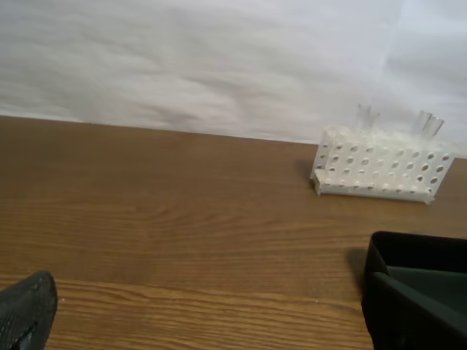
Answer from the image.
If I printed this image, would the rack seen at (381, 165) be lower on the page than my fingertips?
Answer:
No
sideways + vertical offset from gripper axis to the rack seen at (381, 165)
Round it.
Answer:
Right: 9 inches and down: 5 inches
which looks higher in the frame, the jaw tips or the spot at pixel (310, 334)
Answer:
The jaw tips
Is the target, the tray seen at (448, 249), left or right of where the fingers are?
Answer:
Right
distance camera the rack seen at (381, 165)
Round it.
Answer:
Approx. 18 inches
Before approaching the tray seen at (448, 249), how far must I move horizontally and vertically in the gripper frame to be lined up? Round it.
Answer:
Right: 10 inches and down: 6 inches
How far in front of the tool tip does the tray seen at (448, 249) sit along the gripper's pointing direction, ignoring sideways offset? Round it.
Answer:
Approx. 8 inches
